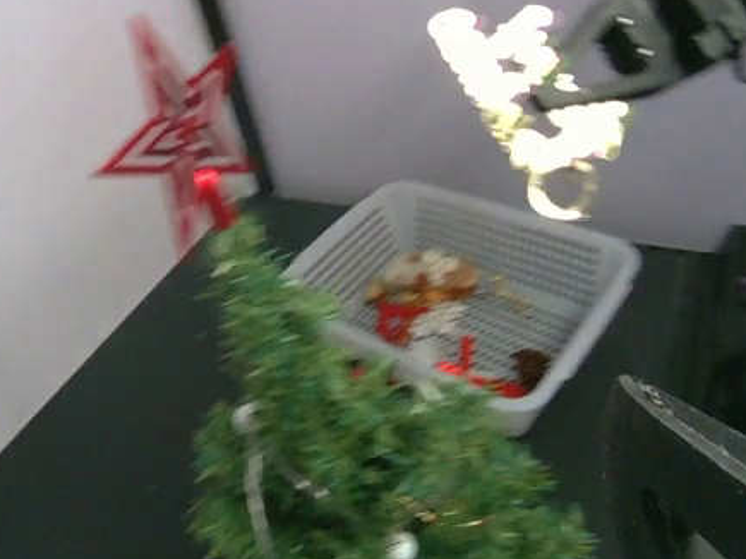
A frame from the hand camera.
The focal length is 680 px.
The left/right gap between the gripper fingers and the tree measures 3.9 cm right.
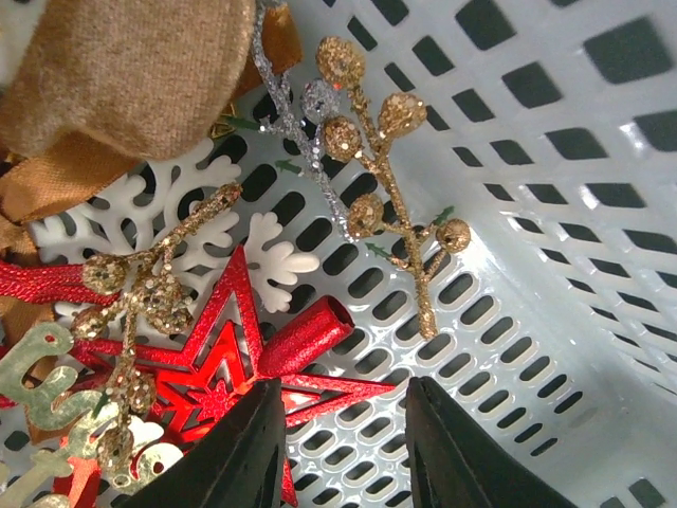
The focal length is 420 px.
The left/right gap between the gripper fingers and the red ornament at (215, 391) measures 3.9 cm left.
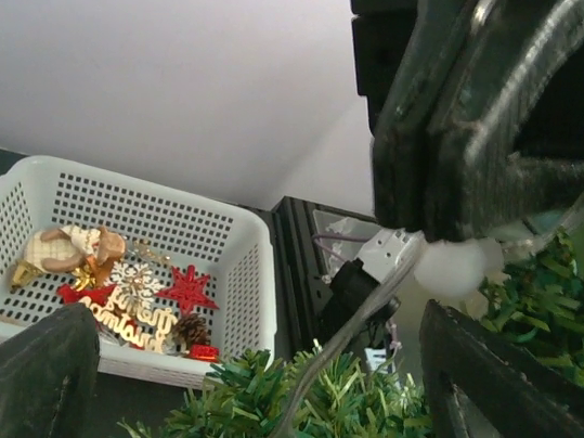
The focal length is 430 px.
The left/right gap between the gripper fingers and the foliage at (352, 402) measures 4.1 cm right.
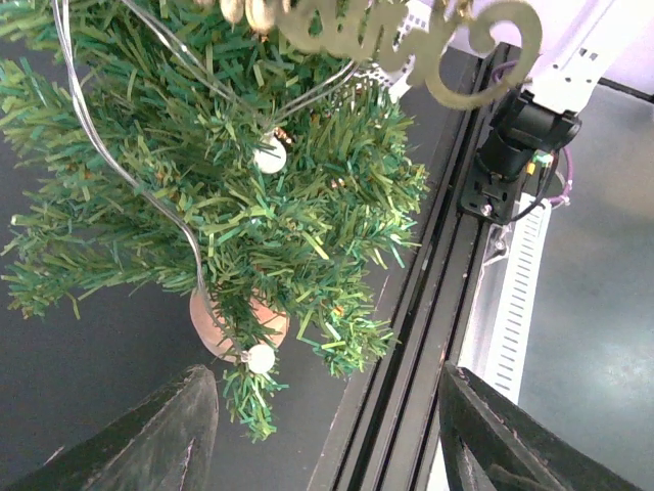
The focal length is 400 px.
The left/right gap between the gripper fingers and the white ball at (262, 355) measures 3.8 cm left.
